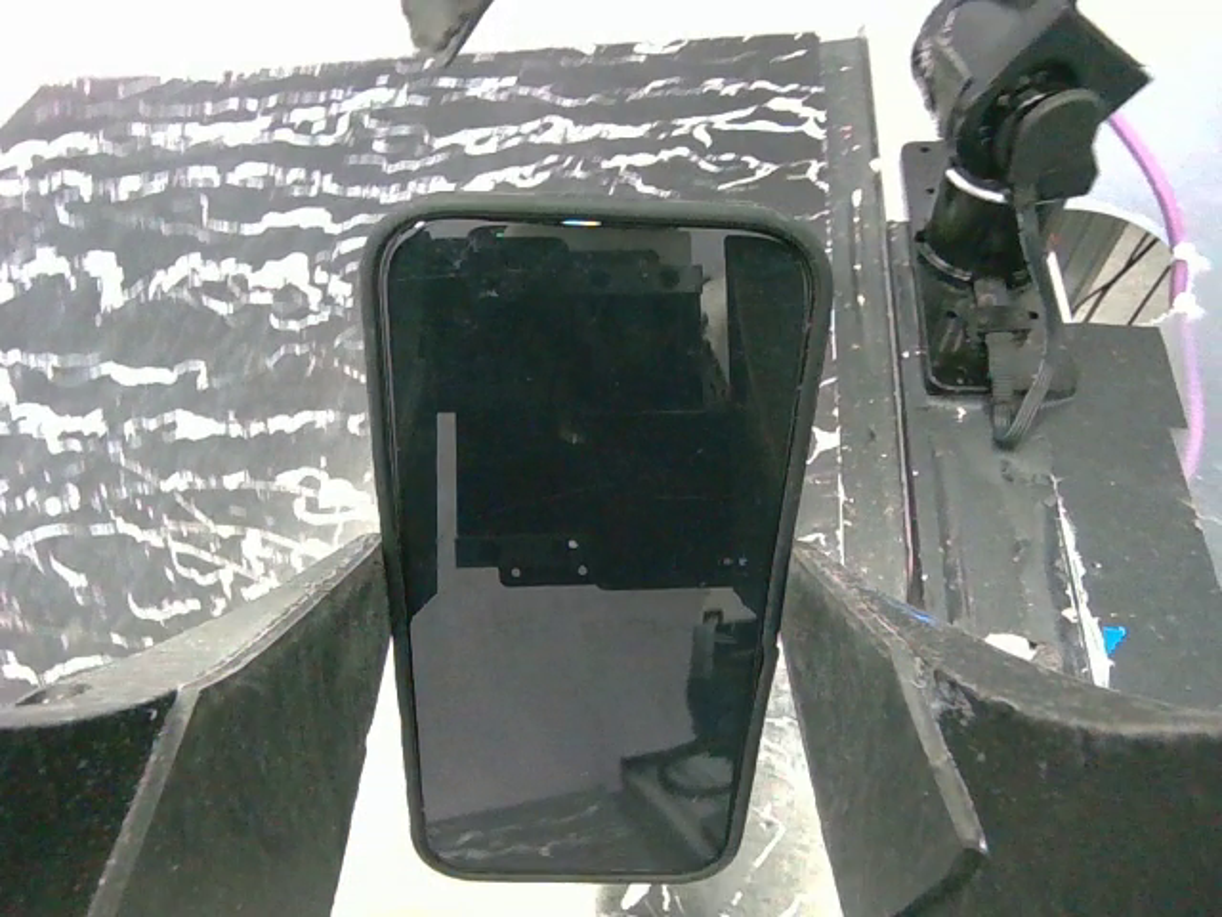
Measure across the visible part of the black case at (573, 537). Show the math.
Physical size ≈ 7.1 cm
Edge pixels: (382, 535), (791, 540)
Apparent size = sqrt((791 - 382)^2 + (540 - 535)^2) = 409 px
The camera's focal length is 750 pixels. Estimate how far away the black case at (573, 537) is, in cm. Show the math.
Distance = focal length * physical size / apparent size = 750 * 7.1 / 409 = 13.0 cm
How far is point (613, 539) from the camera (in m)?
0.129
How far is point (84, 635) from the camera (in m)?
0.362
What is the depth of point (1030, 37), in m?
0.291
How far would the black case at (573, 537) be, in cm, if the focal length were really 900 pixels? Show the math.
Distance = focal length * physical size / apparent size = 900 * 7.1 / 409 = 15.6 cm
